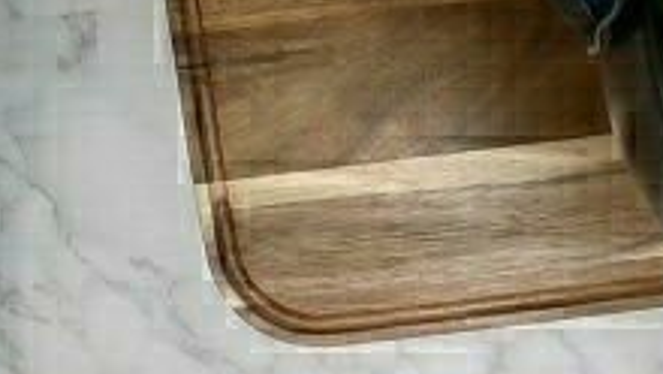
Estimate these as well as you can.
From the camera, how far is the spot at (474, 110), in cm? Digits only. 45.7
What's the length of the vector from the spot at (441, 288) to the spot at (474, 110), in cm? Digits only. 9.1
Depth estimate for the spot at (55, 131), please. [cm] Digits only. 49.4
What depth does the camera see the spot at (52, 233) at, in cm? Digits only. 49.8
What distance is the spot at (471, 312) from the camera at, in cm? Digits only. 46.2
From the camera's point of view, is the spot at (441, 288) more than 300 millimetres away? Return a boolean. true
